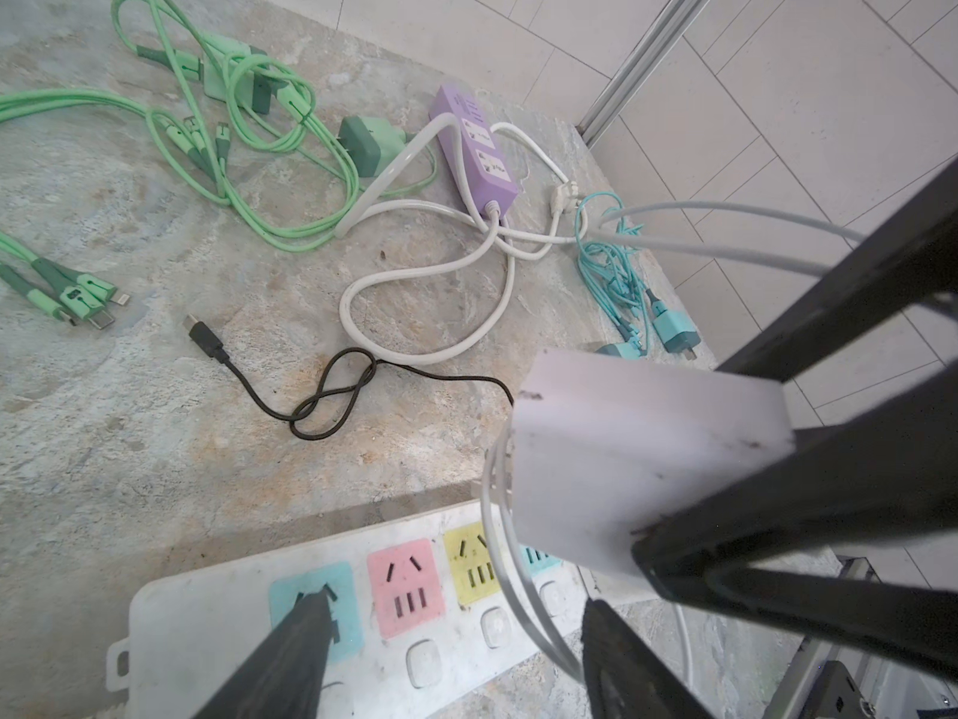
To grab the white plug block near (x=633, y=448), should the gripper move toward the left or right side of the image?

right

Which of the white power strip near (x=197, y=622) or the white plug block near (x=633, y=448) does not have the other one to its left, from the camera's view?

the white power strip

If the white power strip near (x=197, y=622) and the purple strip near (x=475, y=144) were both pushed leftward across the camera's view, which of the white power strip near (x=197, y=622) or the purple strip near (x=475, y=144) would be in the lead?

the white power strip

If someone viewed this photo upside down, would the white plug block near (x=633, y=448) look higher than the white power strip near (x=197, y=622) to them?

no

Suppose the white power strip near (x=197, y=622) and the white plug block near (x=633, y=448) were aligned directly in front of the lens, one behind the other. Which would be hidden, the white plug block near (x=633, y=448) or the white power strip near (x=197, y=622)?

the white power strip

If a scanner read this picture from top to bottom, which of the purple strip near (x=475, y=144) or the white plug block near (x=633, y=448) would get scanned first?

the purple strip

